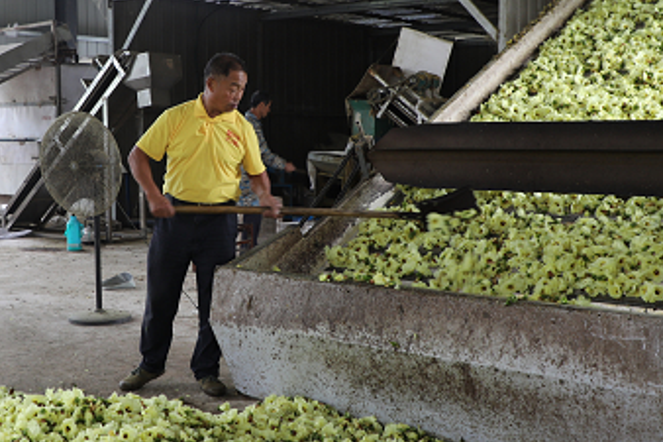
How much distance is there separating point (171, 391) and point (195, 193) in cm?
108

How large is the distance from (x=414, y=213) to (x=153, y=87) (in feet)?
23.9

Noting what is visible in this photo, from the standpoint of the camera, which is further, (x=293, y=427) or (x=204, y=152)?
(x=204, y=152)

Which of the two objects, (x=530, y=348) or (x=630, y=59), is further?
(x=630, y=59)

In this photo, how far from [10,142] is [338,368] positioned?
30.7 ft

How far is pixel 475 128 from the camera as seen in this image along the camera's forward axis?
12.4 ft

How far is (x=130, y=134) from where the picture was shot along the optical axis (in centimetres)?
1190

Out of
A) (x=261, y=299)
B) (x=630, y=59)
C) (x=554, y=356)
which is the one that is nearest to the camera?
(x=554, y=356)

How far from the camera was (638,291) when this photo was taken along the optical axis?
13.8 feet

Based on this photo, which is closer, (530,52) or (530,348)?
(530,348)

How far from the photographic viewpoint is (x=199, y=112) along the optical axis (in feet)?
15.6

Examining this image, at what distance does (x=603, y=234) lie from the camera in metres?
4.71

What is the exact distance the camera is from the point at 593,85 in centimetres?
610

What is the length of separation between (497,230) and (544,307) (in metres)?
1.34

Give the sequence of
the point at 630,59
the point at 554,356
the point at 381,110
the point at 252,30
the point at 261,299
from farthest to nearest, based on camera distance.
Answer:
1. the point at 252,30
2. the point at 381,110
3. the point at 630,59
4. the point at 261,299
5. the point at 554,356

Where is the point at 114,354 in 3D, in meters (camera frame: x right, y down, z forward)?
(-1.36, 0.84, 5.54)

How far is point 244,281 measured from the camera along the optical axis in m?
4.47

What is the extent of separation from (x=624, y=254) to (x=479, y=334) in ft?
3.50

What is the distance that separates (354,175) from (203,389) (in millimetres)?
6711

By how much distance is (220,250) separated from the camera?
191 inches

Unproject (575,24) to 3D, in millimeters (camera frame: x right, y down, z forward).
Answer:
(1887, -1529, 7181)

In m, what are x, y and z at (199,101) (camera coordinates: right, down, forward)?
(-0.72, -0.65, 4.84)

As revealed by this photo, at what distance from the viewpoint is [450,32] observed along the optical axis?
55.0 ft
